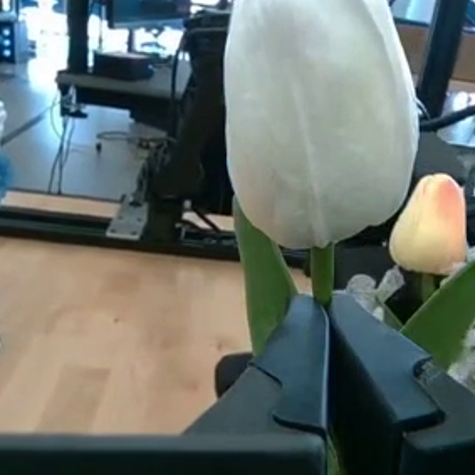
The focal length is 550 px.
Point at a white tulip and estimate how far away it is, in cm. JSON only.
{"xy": [314, 94], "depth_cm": 9.7}
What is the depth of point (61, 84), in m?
1.355
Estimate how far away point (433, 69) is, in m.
0.759
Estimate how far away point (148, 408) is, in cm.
55.0
